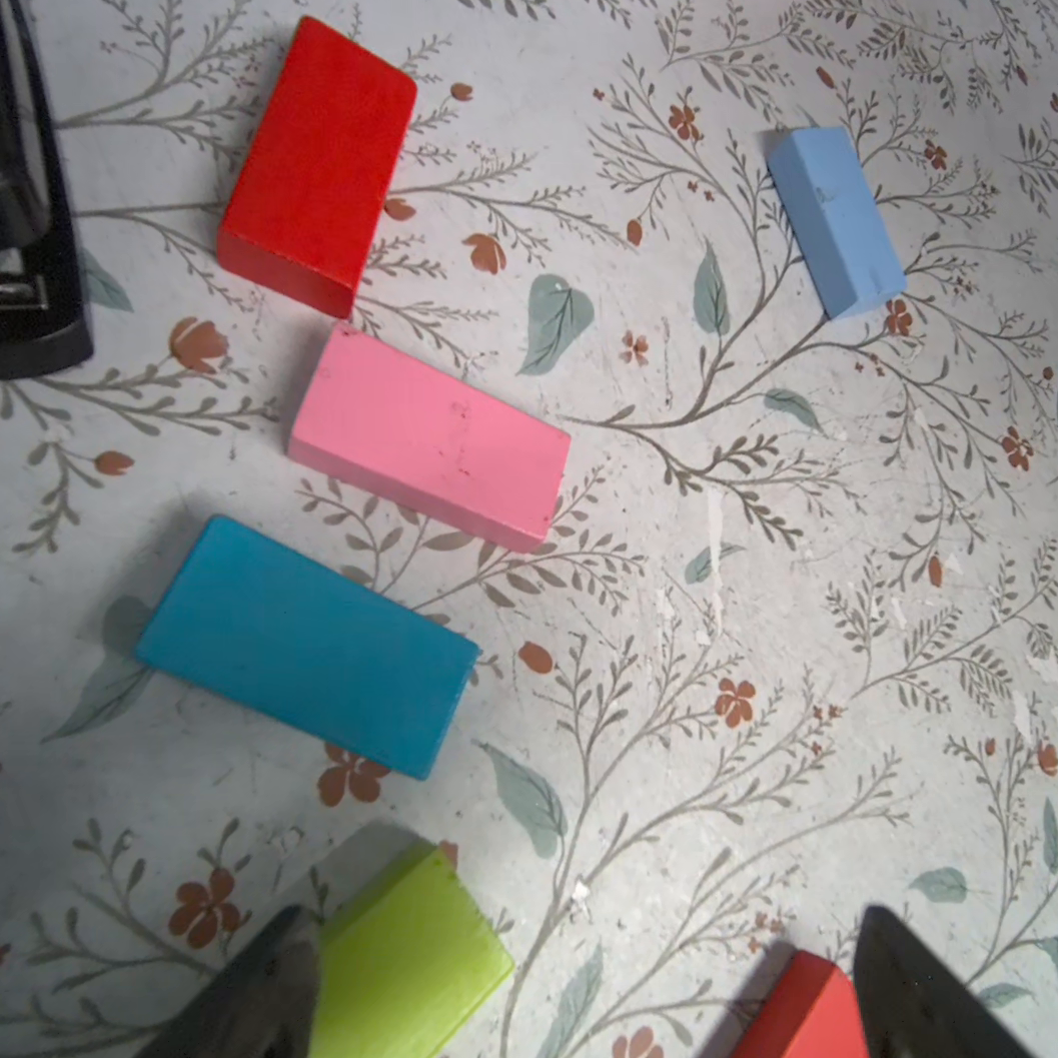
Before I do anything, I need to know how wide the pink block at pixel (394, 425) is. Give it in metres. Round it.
about 0.03 m

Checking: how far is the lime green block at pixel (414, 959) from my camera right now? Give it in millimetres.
about 132 mm

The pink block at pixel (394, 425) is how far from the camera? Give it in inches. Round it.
about 6 in

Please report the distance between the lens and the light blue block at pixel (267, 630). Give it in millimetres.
about 132 mm

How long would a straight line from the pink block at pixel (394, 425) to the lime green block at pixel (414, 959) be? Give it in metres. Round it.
about 0.10 m

